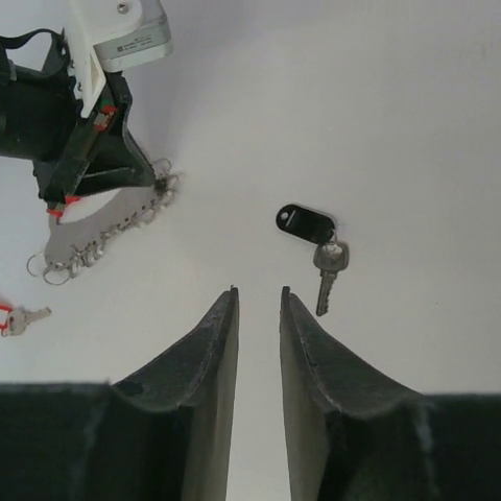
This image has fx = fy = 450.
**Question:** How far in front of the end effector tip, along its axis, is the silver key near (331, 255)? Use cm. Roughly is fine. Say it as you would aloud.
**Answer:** Twelve centimetres.

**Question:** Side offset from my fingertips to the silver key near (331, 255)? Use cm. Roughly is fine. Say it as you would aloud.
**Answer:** Right: five centimetres.

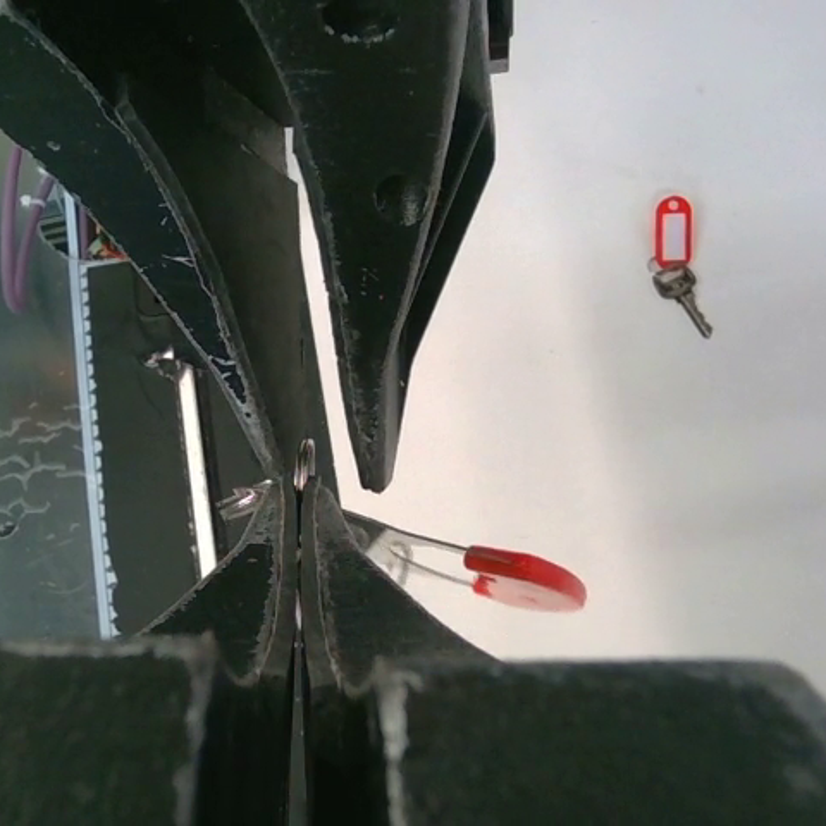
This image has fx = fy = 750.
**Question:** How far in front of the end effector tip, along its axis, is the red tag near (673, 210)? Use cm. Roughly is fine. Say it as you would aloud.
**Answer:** Thirty-three centimetres.

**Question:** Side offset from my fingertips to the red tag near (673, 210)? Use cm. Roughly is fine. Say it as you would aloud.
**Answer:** Right: twenty-four centimetres.

